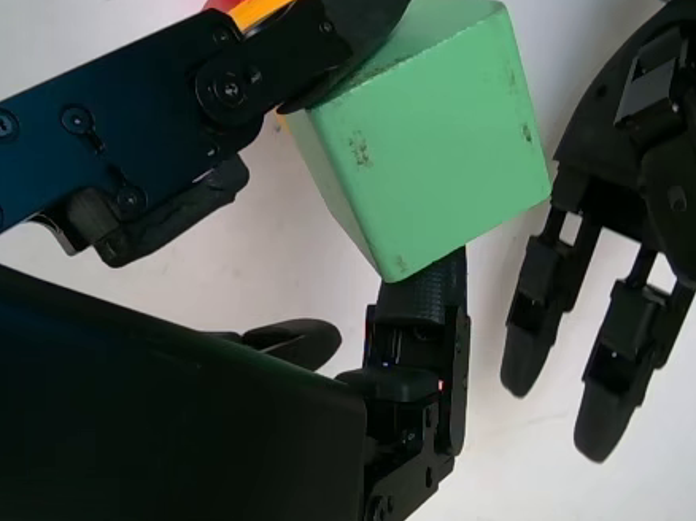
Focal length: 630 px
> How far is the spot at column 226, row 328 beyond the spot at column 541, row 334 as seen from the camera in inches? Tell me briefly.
by 2.3 inches
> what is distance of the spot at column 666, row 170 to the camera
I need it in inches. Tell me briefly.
8.0 inches from the camera.
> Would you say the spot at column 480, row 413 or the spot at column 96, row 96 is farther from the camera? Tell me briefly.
It would be the spot at column 480, row 413.
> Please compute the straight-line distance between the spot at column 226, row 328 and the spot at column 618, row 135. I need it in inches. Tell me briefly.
8.5 inches or so.
